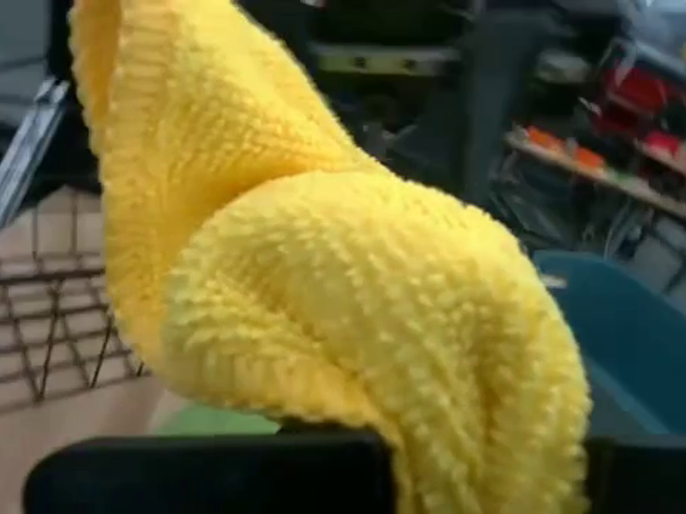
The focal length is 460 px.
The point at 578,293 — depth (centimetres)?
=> 53.1 centimetres from the camera.
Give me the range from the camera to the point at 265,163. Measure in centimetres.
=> Depth: 8.5 centimetres.
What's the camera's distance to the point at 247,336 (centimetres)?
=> I'd say 6.9 centimetres.
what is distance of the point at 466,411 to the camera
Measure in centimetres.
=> That's 6.0 centimetres.
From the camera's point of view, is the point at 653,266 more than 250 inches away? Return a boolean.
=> False
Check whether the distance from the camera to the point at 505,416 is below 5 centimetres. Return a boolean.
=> False
